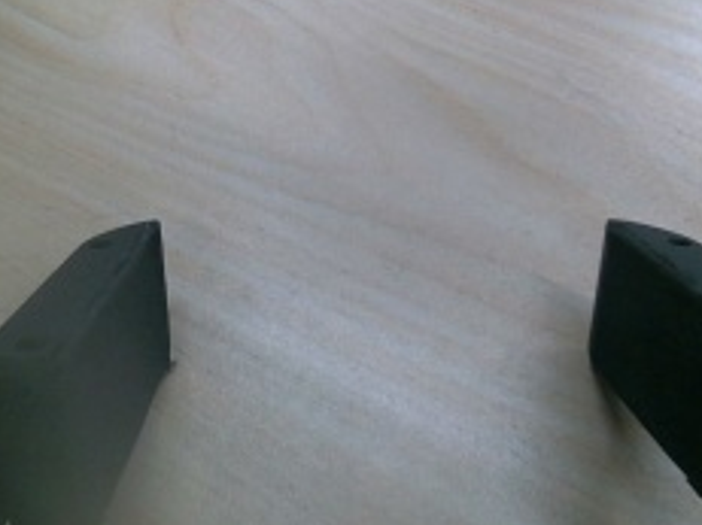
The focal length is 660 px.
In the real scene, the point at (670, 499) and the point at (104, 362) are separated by 8 centimeters, point to point.
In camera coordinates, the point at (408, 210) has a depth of 12 centimeters.
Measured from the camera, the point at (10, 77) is 13 centimeters away.
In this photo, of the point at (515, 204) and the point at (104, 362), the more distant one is the point at (515, 204).
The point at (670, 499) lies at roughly 10 centimeters from the camera.
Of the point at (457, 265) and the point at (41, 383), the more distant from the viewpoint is the point at (457, 265).
